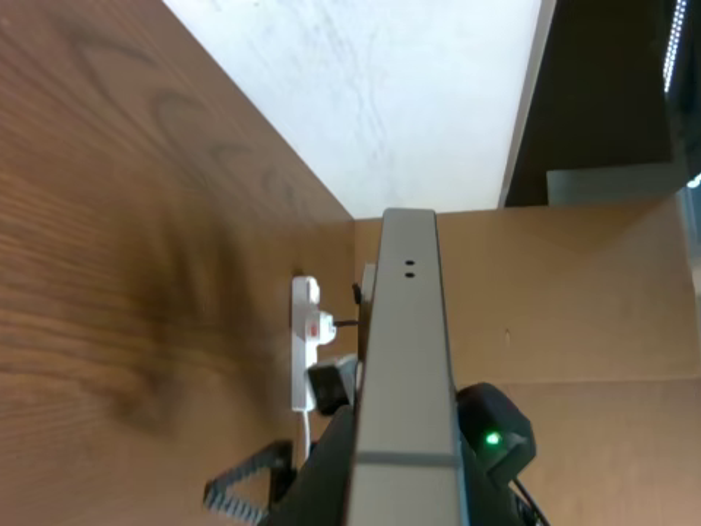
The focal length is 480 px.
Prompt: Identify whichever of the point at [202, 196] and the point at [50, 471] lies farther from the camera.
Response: the point at [202, 196]

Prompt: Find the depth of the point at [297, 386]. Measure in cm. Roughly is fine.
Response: 72 centimeters

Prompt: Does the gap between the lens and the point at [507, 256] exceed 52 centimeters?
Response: yes

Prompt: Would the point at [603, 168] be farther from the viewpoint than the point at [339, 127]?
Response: yes

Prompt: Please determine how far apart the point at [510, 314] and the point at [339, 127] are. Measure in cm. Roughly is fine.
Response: 61 centimeters

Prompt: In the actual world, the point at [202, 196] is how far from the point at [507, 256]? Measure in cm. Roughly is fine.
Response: 78 centimeters

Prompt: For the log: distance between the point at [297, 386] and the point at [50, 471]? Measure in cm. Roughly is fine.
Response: 42 centimeters

